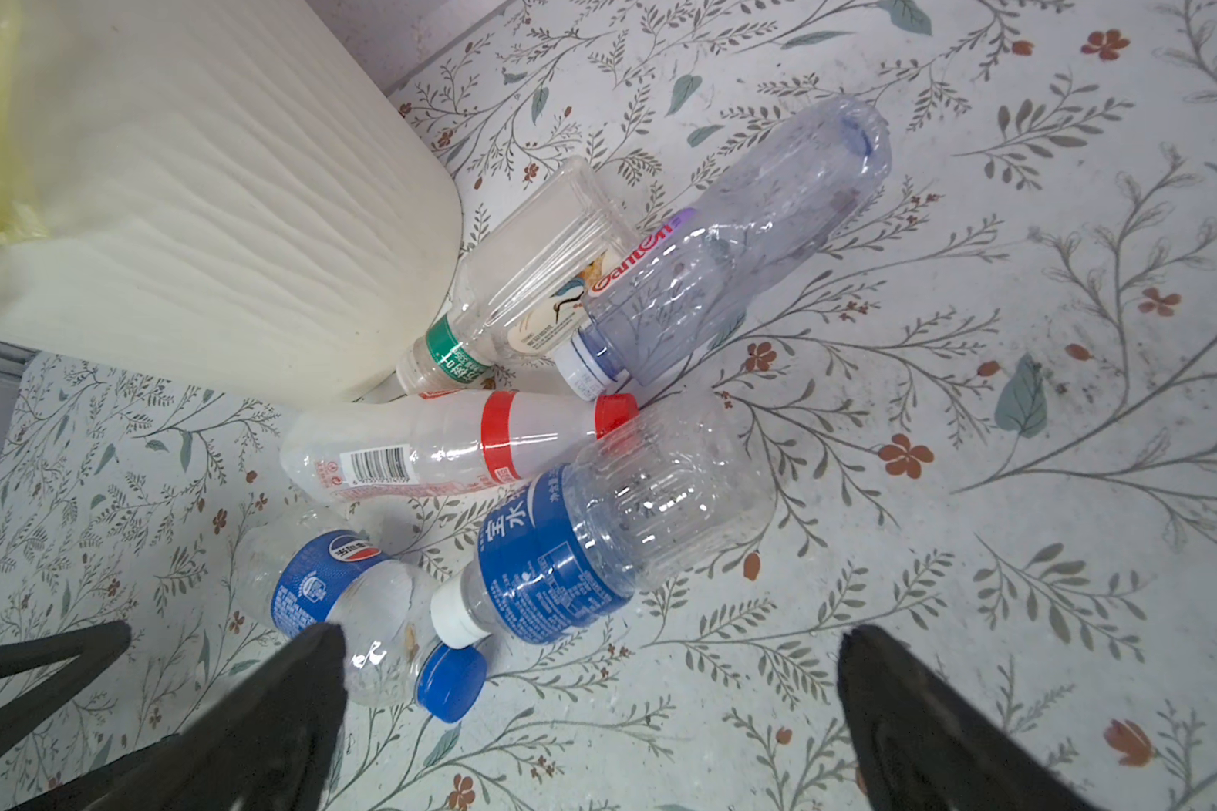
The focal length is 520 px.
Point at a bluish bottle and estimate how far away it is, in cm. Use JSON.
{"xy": [734, 231], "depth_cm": 23.6}
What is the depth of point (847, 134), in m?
0.229
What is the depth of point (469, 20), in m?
0.479
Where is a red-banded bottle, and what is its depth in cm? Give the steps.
Pixel: (437, 451)
Endpoints: (454, 393), (465, 491)
Apparent size = sqrt((465 - 454)^2 + (491 - 393)^2) = 99 px
Physical size ≈ 4.9 cm
Depth = focal length * physical size / apparent size = 520 * 4.9 / 99 = 25.7 cm
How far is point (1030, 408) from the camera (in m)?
0.210
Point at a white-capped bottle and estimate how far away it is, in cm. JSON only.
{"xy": [584, 543], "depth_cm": 20.6}
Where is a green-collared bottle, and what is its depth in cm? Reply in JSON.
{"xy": [534, 270], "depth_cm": 26.8}
